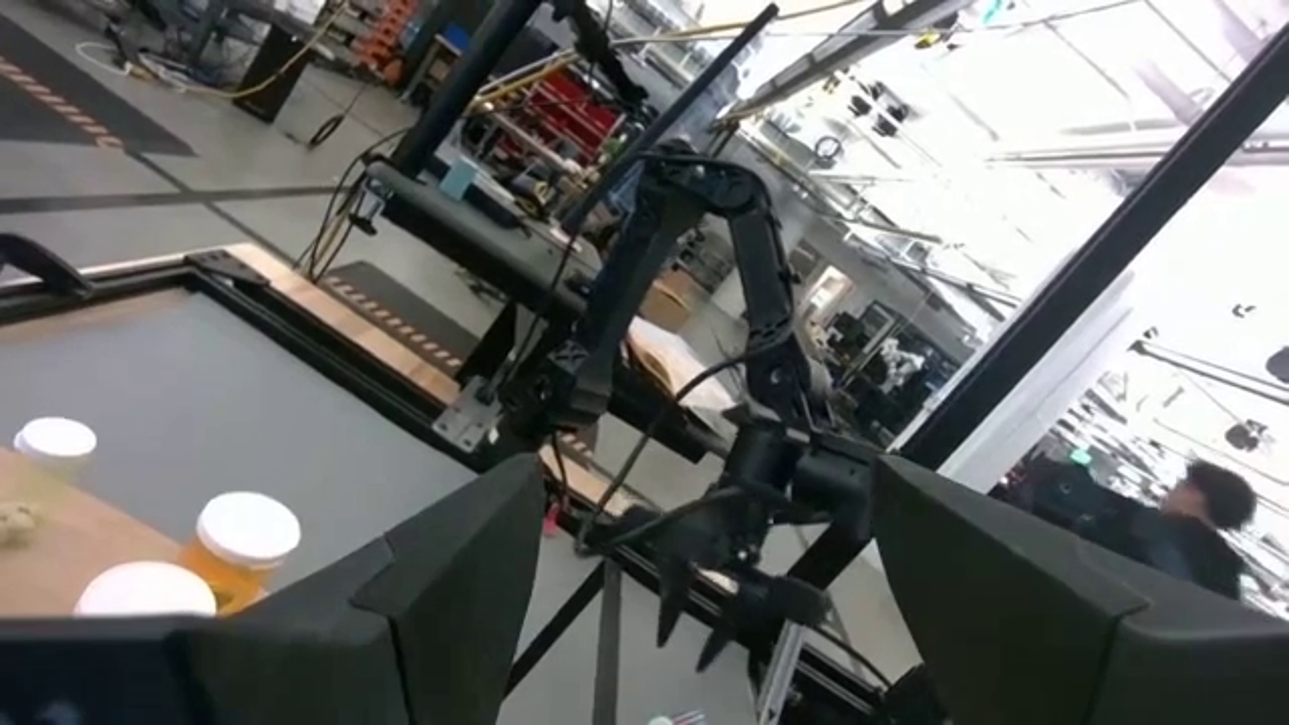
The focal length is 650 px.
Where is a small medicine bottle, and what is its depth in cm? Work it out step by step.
Position in the image: (244, 542)
Endpoints: (197, 519), (270, 573)
Span in pixels = sqrt((270 - 197)**2 + (573 - 519)**2) = 91 px
Real span ~ 4.1 cm
Depth = focal length * real span / span in pixels = 650 * 4.1 / 91 = 29.3 cm
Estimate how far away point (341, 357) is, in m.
0.690
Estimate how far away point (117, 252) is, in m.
2.008
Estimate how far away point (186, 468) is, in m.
0.437
